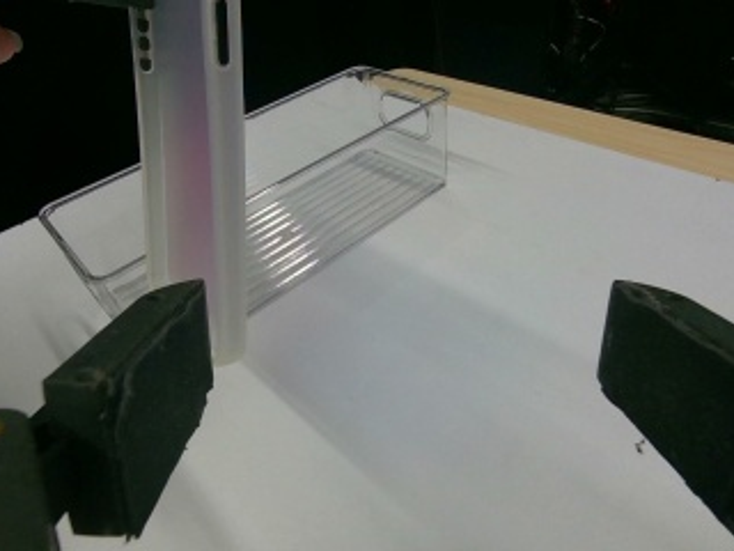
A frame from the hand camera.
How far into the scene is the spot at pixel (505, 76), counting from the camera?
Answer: 1.599 m or so.
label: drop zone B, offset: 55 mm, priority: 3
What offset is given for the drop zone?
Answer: 55 mm
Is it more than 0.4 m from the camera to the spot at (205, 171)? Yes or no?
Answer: no
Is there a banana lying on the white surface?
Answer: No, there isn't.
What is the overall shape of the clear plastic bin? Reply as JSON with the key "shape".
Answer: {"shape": "rectangular"}
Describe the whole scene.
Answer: Two dark gripper fingers reach in over a white tabletop with a light wooden edge. A clear plastic bin with a ribbed bottom sits on the table, and a pale, translucent upright object with cutouts stands in front of it. The background is mostly dark.
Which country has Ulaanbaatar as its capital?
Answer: Mongolia
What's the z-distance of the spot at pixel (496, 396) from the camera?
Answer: It's roughly 0.245 m from the lens.
